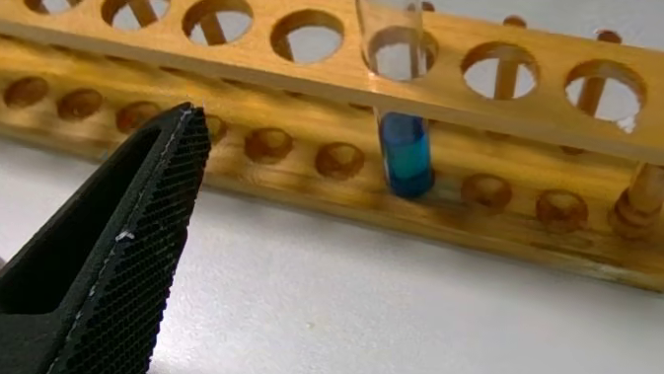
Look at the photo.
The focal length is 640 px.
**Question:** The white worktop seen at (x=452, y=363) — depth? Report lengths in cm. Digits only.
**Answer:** 22.6

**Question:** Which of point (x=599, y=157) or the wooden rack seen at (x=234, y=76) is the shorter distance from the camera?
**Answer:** wooden rack seen at (x=234, y=76)

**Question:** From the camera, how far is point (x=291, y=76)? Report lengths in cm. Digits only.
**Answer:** 18.8

